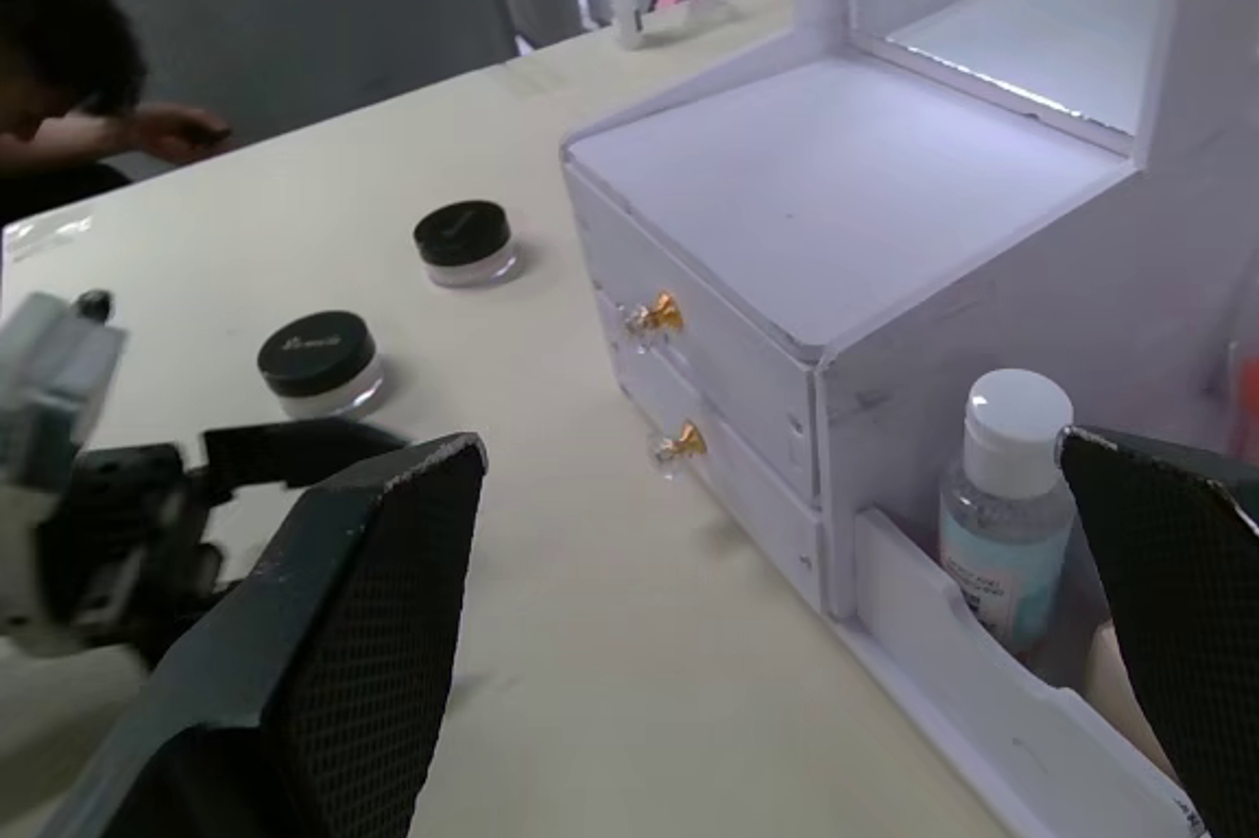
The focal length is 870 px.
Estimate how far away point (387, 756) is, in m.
0.07
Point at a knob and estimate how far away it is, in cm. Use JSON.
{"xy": [646, 321], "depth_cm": 28.0}
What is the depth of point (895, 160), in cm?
27.3
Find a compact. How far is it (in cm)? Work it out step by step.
Pixel: (321, 367)
Endpoints: (269, 386), (376, 350)
Span in pixels = sqrt((376 - 269)^2 + (386 - 350)^2) = 113 px
Physical span ≈ 5.0 cm
Depth = focal length * physical span / span in pixels = 870 * 5.0 / 113 = 38.5 cm
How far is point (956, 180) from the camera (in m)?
0.26
